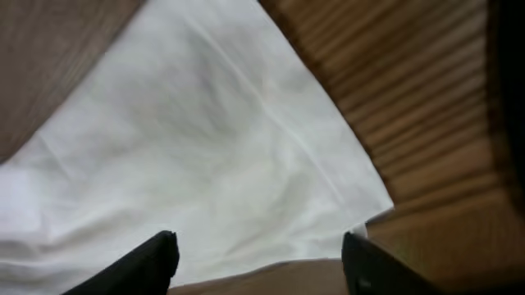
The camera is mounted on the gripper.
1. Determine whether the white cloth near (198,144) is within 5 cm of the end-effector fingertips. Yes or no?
No
